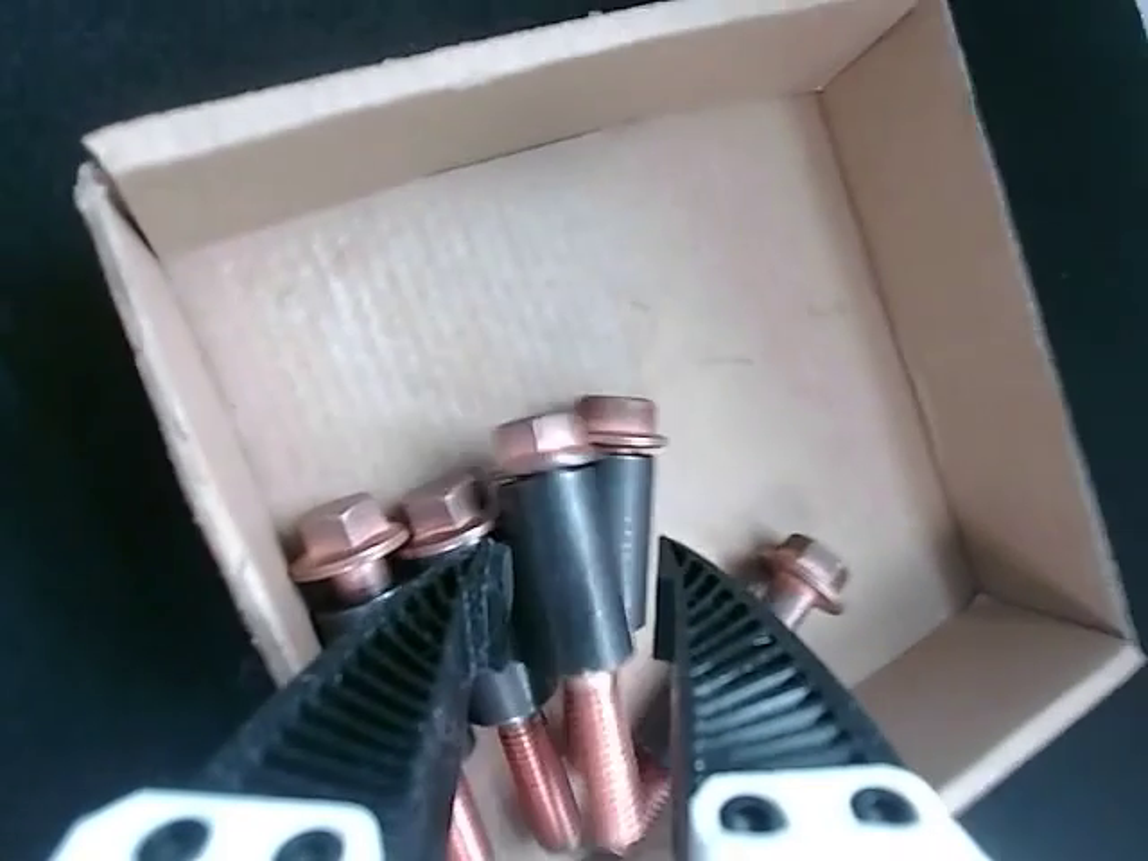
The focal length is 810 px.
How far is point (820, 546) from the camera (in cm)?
17.5
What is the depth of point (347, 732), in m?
0.090
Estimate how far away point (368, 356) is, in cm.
15.3
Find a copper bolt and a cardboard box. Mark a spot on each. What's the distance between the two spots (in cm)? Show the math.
Copper bolt: at (348, 537), depth ≈ 13.8 cm
Cardboard box: at (723, 210), depth ≈ 18.0 cm
Offset across the image ≈ 9.7 cm
Depth offset = 18.0 − 13.8 = 4.2 cm
Straight-line distance = √(offset across the image² + depth offset²) = √(9.7² + 4.2²) = 10.6 cm
